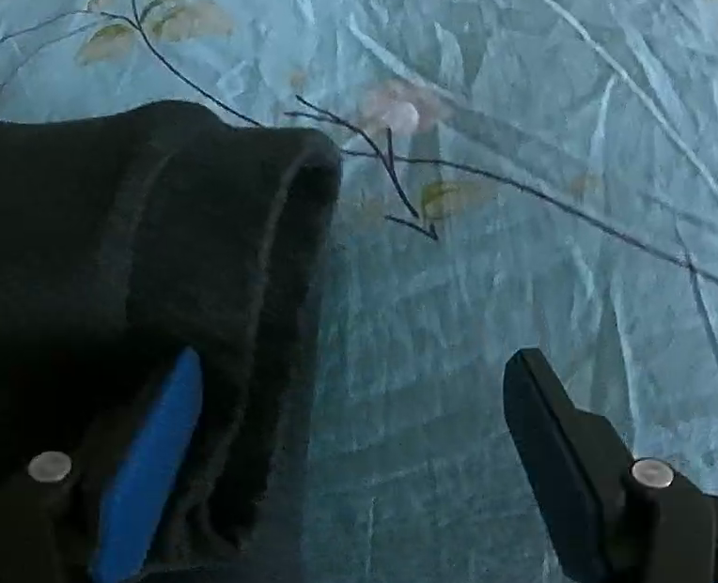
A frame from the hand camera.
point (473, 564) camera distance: 12.3 cm
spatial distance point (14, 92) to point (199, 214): 20.0 cm
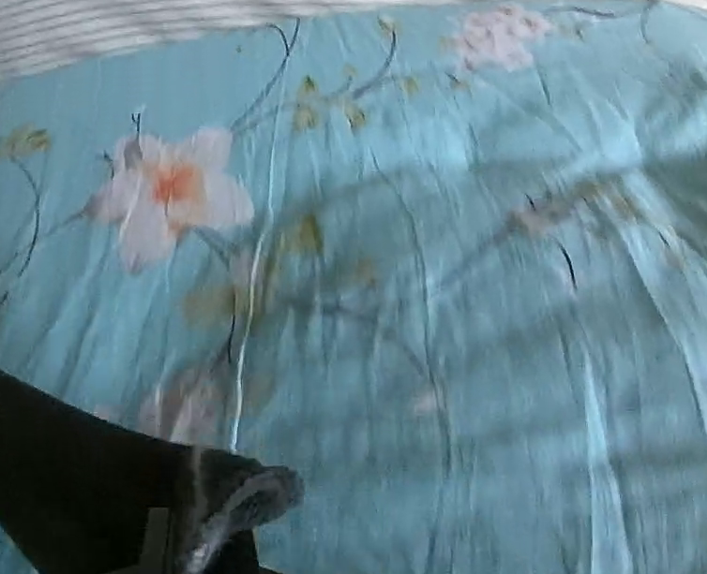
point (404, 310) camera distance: 25.5 cm
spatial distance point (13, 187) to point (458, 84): 31.6 cm
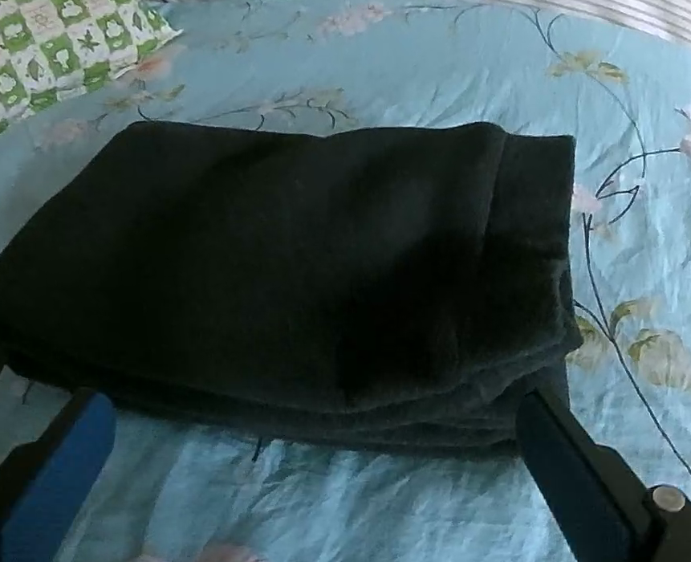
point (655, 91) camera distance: 32.7 cm
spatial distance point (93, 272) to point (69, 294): 1.3 cm
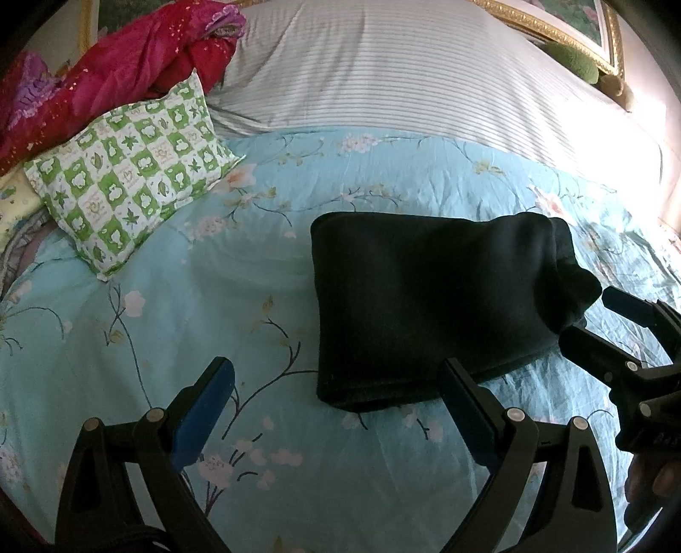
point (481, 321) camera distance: 14.3 cm
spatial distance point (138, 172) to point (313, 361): 35.6 cm
